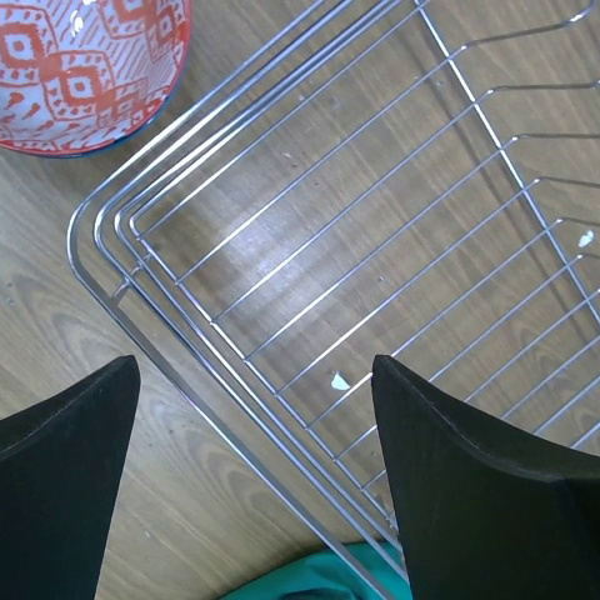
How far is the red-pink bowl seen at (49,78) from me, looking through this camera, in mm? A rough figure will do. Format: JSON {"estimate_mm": 231}
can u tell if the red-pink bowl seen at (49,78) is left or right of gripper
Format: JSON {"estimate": "left"}
